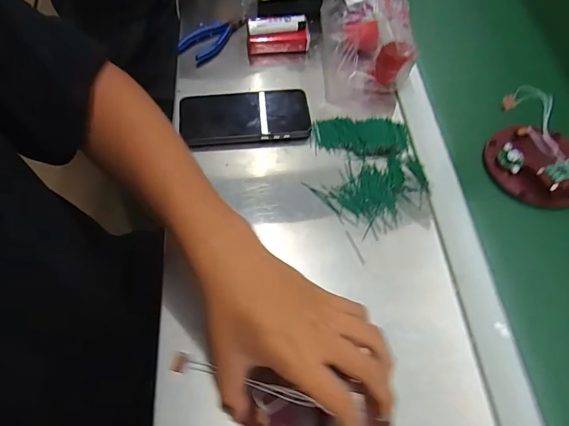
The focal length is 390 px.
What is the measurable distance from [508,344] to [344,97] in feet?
1.229

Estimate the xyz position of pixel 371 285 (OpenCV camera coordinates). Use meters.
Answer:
(0.089, 0.075, 0.401)

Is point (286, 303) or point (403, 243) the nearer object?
point (286, 303)

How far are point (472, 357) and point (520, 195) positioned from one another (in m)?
0.220

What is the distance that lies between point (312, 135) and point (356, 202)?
10.9cm

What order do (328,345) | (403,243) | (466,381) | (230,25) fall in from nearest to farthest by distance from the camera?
(328,345) < (466,381) < (403,243) < (230,25)

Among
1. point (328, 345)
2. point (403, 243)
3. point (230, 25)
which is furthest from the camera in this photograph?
point (230, 25)

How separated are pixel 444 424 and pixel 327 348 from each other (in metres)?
0.140

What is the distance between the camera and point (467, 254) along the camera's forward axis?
441 millimetres

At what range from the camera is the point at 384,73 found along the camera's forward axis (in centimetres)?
55.4

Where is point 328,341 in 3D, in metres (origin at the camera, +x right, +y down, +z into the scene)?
(0.032, 0.093, 0.275)

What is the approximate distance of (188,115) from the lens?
519 mm

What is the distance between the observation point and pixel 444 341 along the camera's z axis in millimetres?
362

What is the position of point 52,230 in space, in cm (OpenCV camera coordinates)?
(-31.6, 2.3, 51.5)

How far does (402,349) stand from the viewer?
14.26 inches

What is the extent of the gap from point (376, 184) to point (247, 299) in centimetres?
25.7

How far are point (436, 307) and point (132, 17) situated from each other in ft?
2.419

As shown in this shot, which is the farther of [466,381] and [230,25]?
[230,25]

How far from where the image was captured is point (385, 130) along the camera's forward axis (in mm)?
514

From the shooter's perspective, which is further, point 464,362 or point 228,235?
point 464,362

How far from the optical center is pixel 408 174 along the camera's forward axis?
48.4cm

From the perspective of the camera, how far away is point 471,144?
3.463 feet

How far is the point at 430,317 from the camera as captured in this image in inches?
14.90
